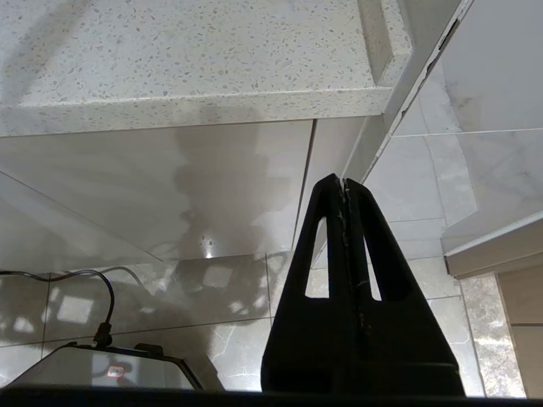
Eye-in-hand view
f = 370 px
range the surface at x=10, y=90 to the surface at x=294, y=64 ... 0.209 m.
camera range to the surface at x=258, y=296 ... 1.215 m.
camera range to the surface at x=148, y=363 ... 0.897 m.
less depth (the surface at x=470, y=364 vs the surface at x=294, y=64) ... The surface at x=294, y=64.
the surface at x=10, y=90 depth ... 0.283 m.
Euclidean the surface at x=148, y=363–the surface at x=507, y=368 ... 1.036 m.
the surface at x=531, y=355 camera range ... 1.008 m.
